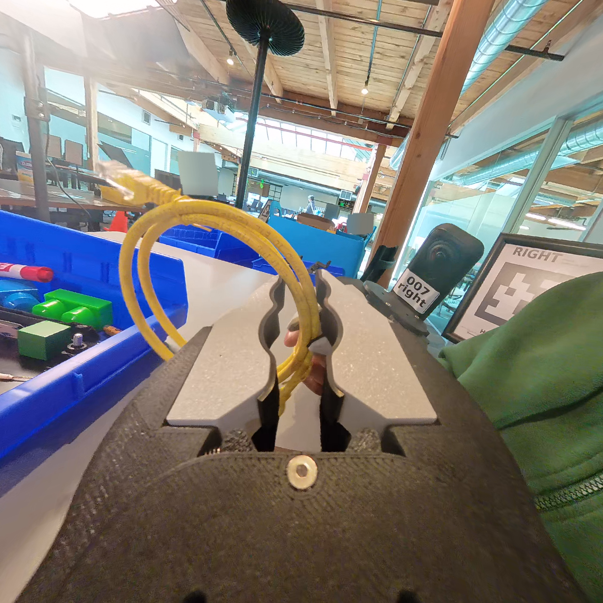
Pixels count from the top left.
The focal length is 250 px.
The camera is separated from the spot at <473, 167> by 4.22 metres.
The camera is separated from the spot at <255, 309> by 0.10 metres.
The camera is separated from the spot at <533, 73> by 2.83 metres.
The camera is separated from the spot at <529, 86> by 2.84 metres.
